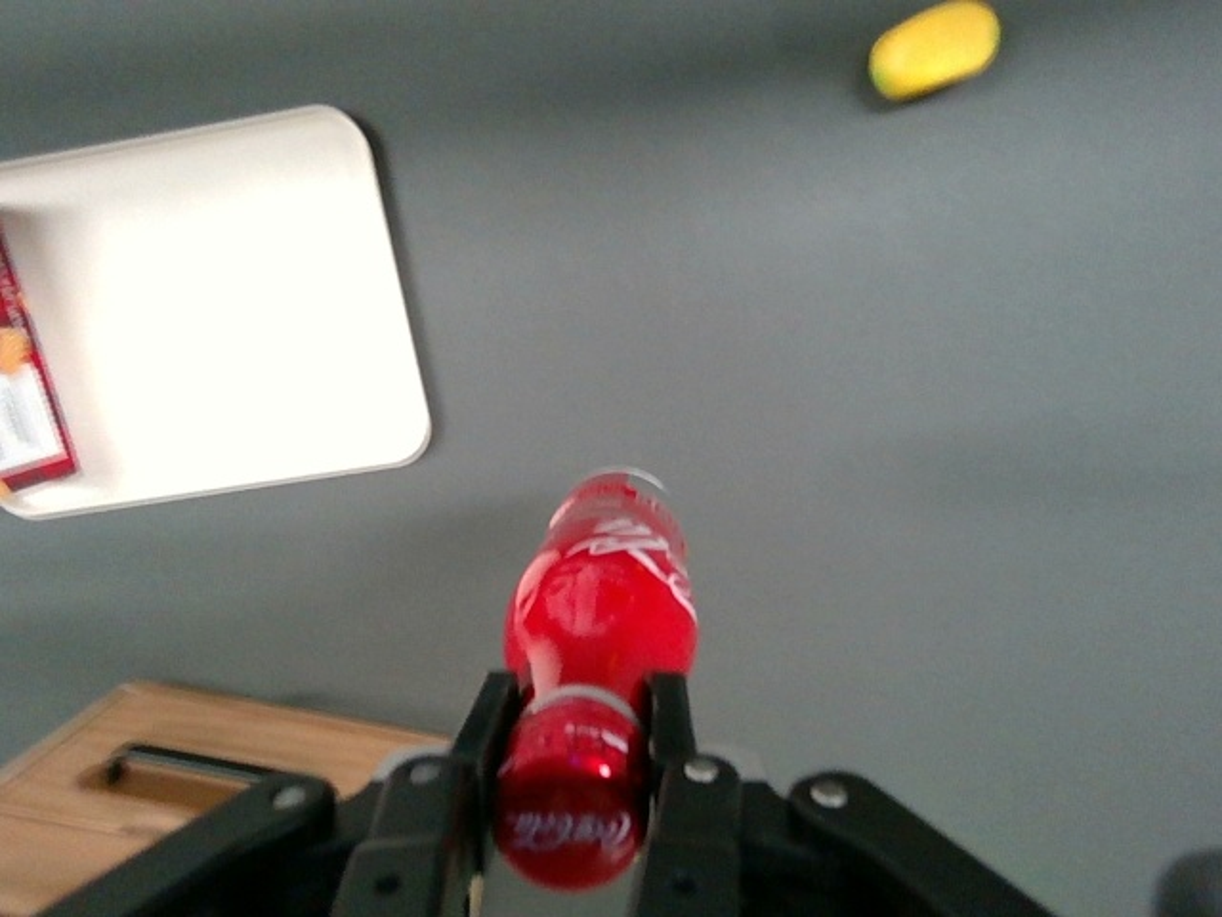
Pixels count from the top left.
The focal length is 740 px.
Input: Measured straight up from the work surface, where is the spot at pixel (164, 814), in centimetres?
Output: 12.4
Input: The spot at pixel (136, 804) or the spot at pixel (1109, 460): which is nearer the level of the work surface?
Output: spot at pixel (1109, 460)
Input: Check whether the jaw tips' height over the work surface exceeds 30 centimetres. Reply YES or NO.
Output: YES
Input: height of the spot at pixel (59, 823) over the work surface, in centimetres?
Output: 13.9
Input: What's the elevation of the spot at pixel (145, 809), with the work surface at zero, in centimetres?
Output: 12.2
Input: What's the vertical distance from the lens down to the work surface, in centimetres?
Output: 56.3
